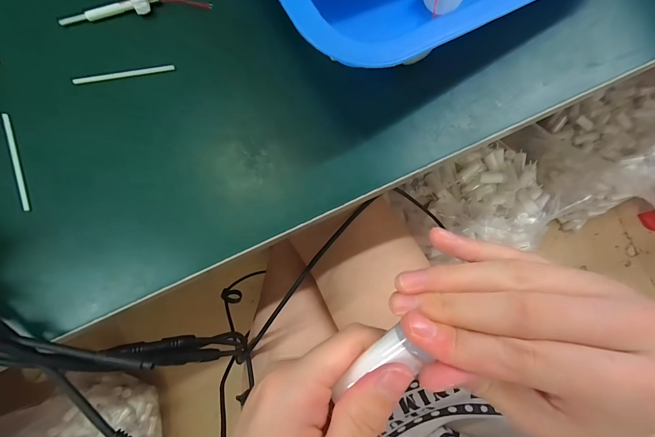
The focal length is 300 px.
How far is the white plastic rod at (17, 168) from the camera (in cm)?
18.1
